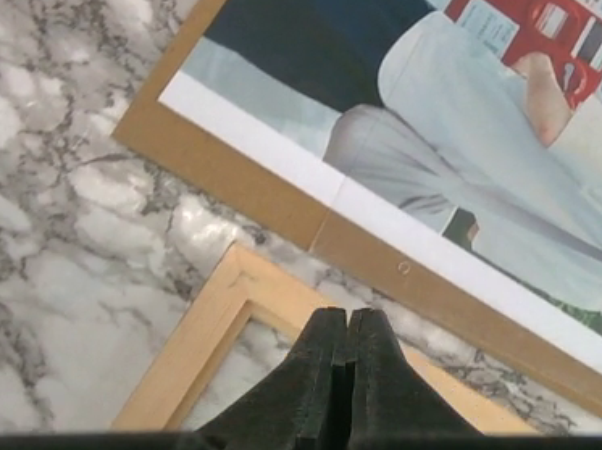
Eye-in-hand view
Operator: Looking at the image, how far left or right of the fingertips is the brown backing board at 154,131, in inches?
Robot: Left by 2.9 in
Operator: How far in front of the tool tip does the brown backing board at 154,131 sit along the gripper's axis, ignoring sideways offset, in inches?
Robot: Approx. 3.8 in
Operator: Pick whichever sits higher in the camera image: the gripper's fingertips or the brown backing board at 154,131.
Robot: The brown backing board at 154,131
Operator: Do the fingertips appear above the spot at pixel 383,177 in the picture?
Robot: No
